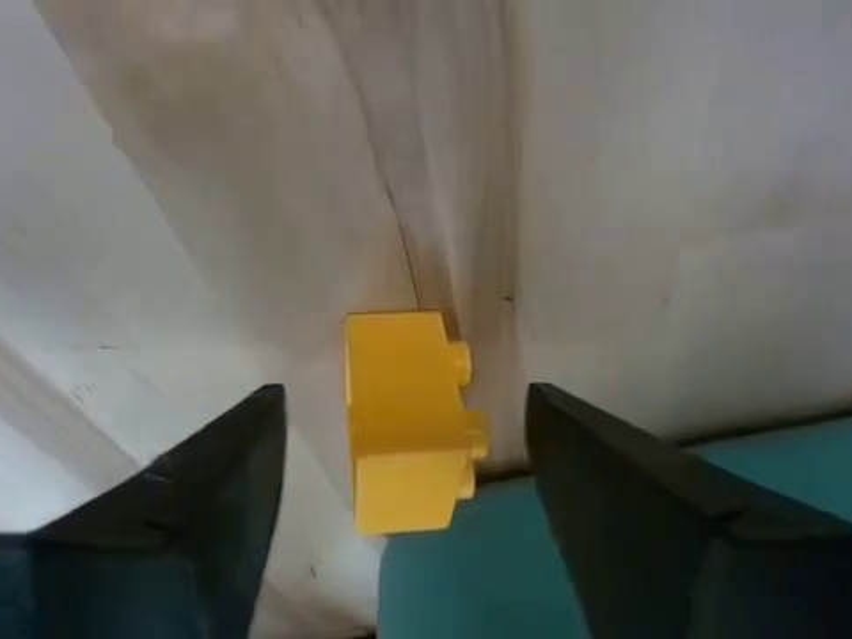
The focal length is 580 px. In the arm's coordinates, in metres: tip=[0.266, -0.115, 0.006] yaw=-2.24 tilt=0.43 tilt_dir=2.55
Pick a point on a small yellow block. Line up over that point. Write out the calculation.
Small yellow block: pixel (416, 435)
Where the gripper would land: (422, 414)
Error right in the picture ≈ -0.002 m
Error up in the picture ≈ 0.006 m (as if seen from straight overhead; perspective puts the point's pixel below the landing spot)
Picture right, in the arm's axes = (cos(yaw), sin(yaw)) = (cos(-2.24), sin(-2.24)) = (-0.620, -0.784)
Picture up, in the arm's axes = (-sin(yaw), cos(yaw)) = (0.784, -0.620)
Move = error right × picture right + error up × picture up = -0.002 × (-0.620, -0.784) + 0.006 × (0.784, -0.620) = (0.006, -0.002) m
Target = tip + move = (0.266, -0.115) + (0.006, -0.002) = (0.272, -0.117) m
Length of the move = √(0.006² + (-0.002)²) = 0.006 m
Lined up before moving (within 0.02 m)? 0.006 < 0.02, so yes
